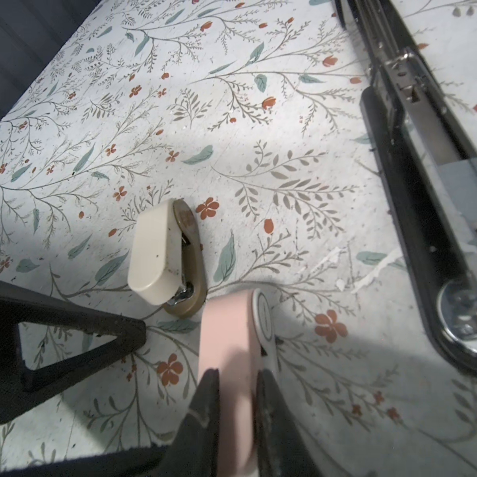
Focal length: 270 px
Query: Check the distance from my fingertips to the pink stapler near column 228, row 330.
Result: 2.0cm
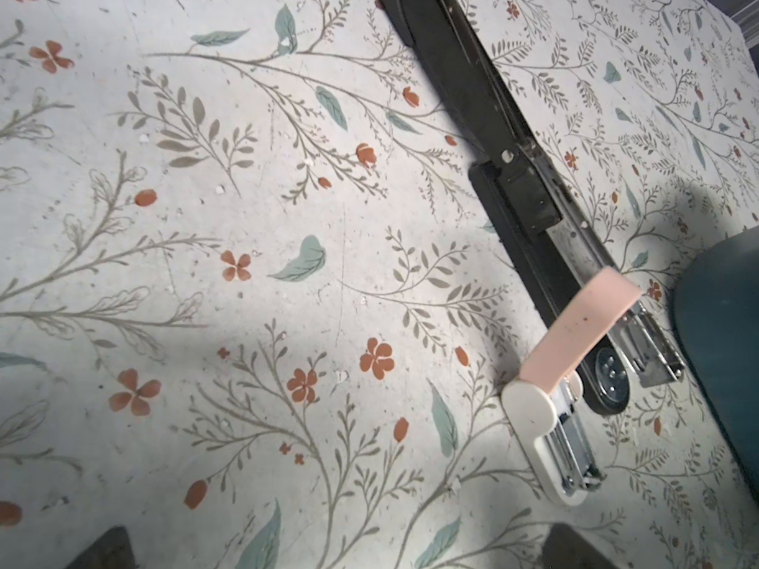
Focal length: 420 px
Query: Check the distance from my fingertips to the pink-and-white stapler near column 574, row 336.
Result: 12.5cm
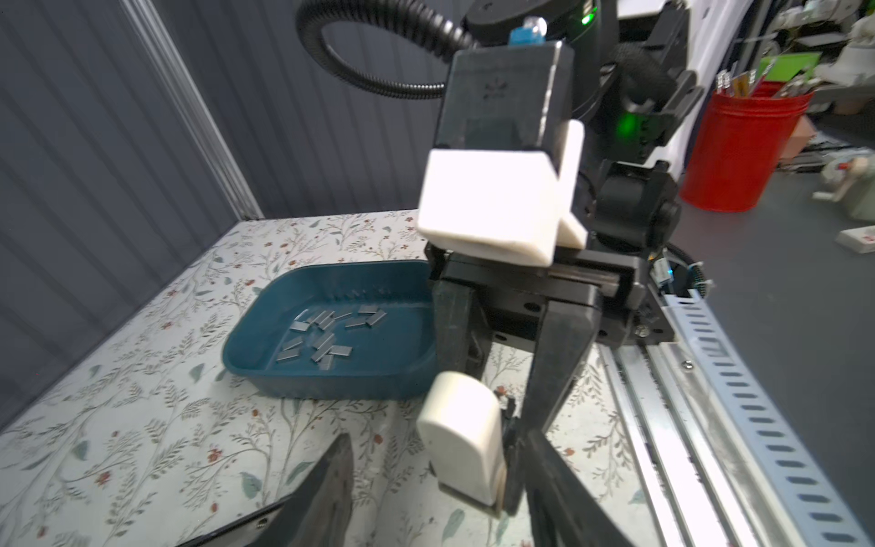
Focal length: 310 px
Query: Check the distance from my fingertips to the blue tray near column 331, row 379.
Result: 22.8cm
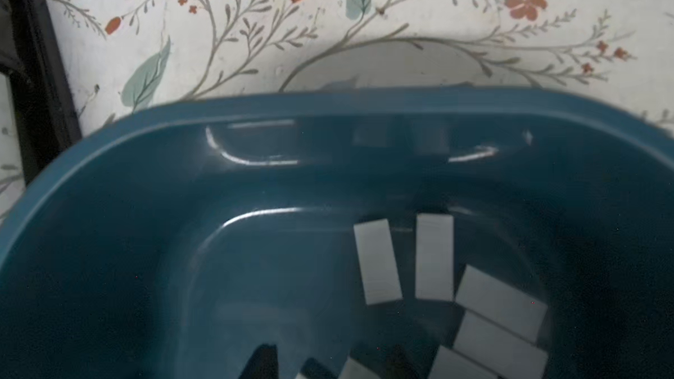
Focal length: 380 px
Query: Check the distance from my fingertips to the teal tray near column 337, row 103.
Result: 6.1cm
